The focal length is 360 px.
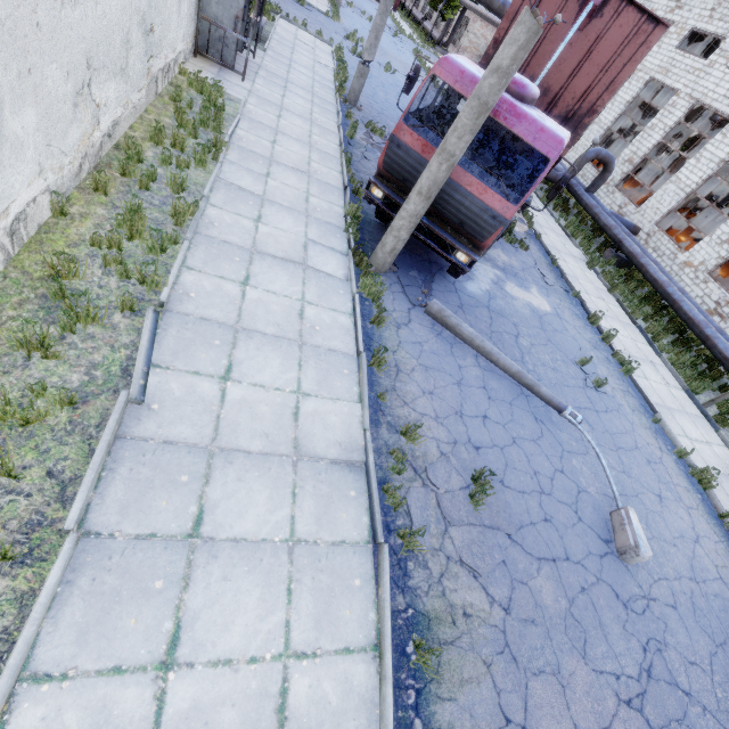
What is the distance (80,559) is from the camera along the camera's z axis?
3.21 m

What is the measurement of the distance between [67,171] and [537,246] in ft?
48.3

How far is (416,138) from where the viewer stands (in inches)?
277

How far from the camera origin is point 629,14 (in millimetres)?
7438

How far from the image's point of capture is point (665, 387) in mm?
11508

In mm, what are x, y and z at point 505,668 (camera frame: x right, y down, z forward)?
(1630, 3517, 4223)

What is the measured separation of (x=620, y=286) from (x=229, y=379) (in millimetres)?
16752

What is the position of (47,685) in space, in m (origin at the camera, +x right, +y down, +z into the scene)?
(-2.37, 2.39, 2.72)

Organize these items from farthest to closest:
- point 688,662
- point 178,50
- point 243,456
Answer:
1. point 178,50
2. point 688,662
3. point 243,456

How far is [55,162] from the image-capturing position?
5094mm

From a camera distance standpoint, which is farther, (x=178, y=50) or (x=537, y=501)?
(x=178, y=50)

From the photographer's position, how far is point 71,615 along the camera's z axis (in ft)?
9.80

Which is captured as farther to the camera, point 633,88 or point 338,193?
point 633,88

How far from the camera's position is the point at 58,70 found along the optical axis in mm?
4672

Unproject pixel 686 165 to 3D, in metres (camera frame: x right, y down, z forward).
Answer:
(17.45, -10.78, 19.77)

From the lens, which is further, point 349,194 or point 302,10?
point 302,10

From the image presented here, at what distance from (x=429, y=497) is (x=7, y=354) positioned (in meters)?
5.35

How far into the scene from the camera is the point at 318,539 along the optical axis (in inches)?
165

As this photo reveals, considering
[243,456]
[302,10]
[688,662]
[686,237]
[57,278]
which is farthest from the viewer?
[302,10]

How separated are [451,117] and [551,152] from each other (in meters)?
2.53

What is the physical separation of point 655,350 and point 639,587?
1018cm

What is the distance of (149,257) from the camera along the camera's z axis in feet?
18.4

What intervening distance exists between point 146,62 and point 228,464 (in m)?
8.66
